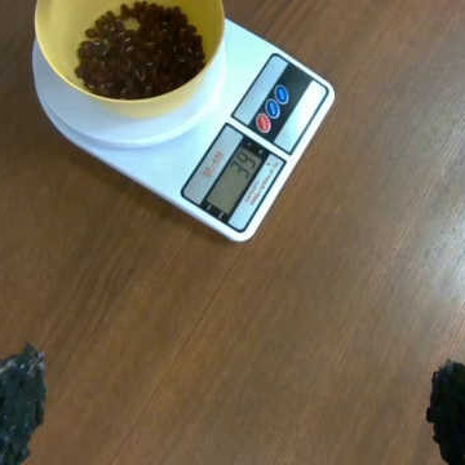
Suppose you drive the end effector forward by 54 centimetres. Would you still come up short of the scale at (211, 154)? No
Could you estimate how far the bowl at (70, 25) is from the fingertips of the gripper? 29.1 centimetres
20 centimetres forward along the gripper axis — would that still leave it short of the blue TARE button at (283, 96)? Yes
From the tips of the fingers, how far forward along the approach axis is the display? 23.9 centimetres
Operator question: how far should I jog the arm left/right and up/down to center on the blue TARE button at (283, 96)? Right 3.1 centimetres, up 2.3 centimetres
My fingers vs the scale: how far apart, left to right? Left 2.5 centimetres
